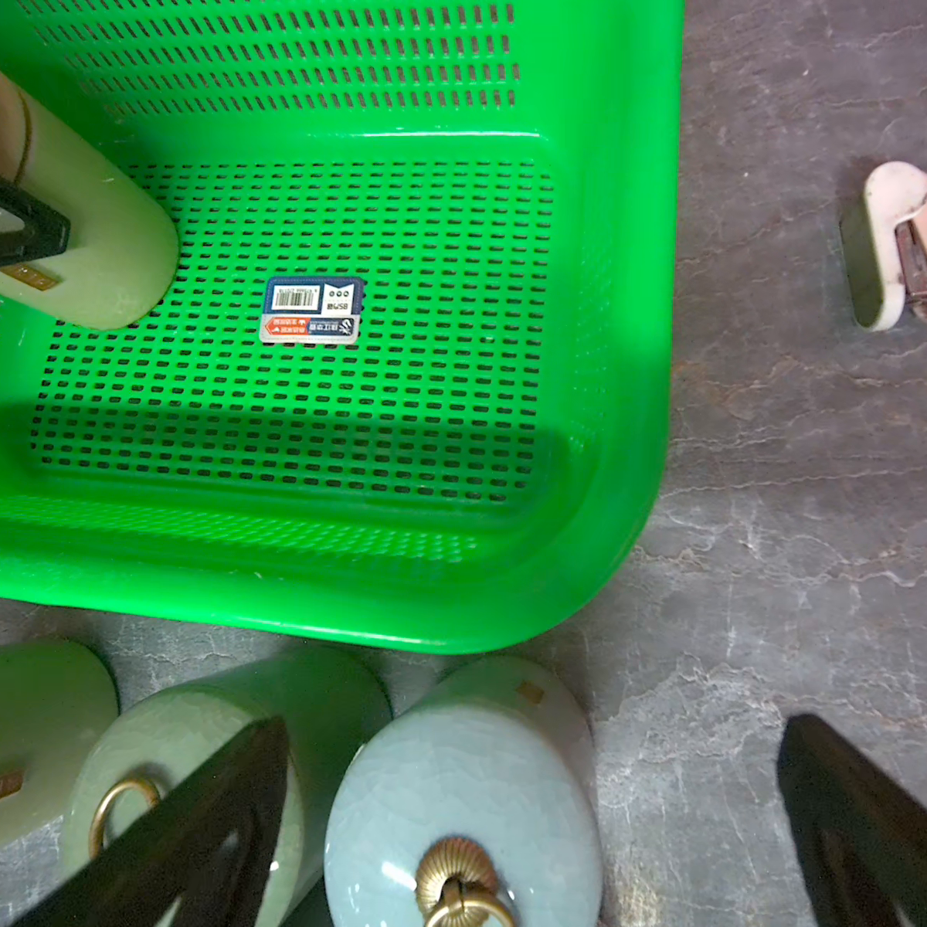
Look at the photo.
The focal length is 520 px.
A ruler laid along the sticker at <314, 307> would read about 5.5 cm.
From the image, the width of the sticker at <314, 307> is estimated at 3.4 cm.
